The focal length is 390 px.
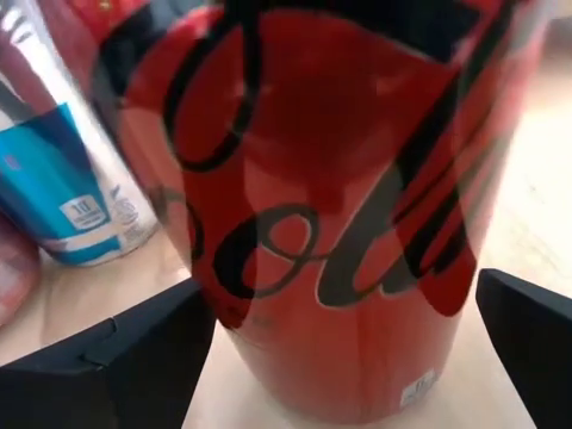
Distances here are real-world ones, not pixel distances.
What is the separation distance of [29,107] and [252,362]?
99 mm

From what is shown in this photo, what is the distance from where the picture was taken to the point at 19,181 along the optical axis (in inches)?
5.17

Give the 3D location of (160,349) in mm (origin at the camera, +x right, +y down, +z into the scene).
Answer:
(-24, 26, 76)

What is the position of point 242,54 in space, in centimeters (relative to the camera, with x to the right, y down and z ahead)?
(-0.5, -1.8, 4.3)

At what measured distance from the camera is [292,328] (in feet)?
0.240

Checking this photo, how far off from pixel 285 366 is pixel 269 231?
0.042 metres

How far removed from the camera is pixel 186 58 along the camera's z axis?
1.77 inches

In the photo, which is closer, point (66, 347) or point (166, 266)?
point (66, 347)

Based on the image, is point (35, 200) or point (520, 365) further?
point (35, 200)

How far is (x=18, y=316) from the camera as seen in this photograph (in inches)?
6.01

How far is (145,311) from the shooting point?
0.264 feet

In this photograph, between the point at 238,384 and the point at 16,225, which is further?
the point at 16,225

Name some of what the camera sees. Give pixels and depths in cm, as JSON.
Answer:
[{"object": "can", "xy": [331, 204], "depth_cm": 5.4}]

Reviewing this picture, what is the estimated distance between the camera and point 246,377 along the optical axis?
0.392 ft

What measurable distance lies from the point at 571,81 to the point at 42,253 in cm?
27.7

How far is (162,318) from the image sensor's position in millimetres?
77

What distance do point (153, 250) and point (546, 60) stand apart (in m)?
0.243

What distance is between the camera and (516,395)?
0.331 feet
